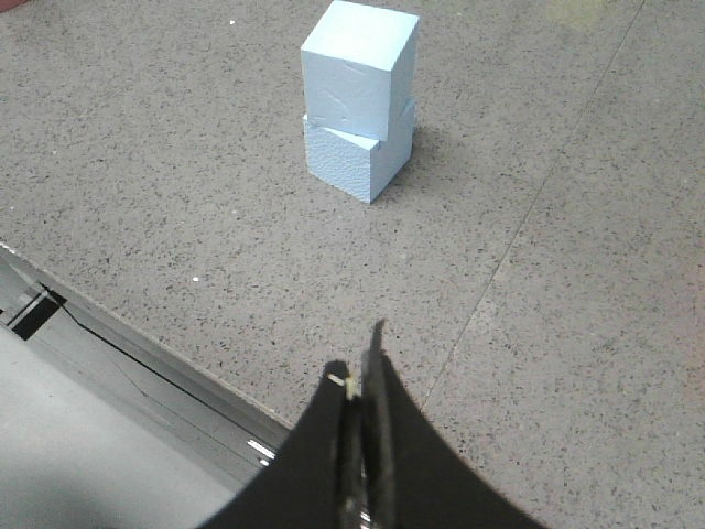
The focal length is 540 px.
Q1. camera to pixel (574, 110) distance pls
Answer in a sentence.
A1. It's 0.477 meters away.

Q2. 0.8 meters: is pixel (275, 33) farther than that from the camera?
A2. No

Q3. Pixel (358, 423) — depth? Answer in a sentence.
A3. It's roughly 0.096 meters from the lens.

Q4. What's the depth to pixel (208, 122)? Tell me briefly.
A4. 0.470 meters or so.

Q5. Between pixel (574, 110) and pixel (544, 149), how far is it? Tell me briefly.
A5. 0.059 meters

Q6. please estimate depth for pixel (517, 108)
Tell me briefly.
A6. Depth: 0.479 meters.

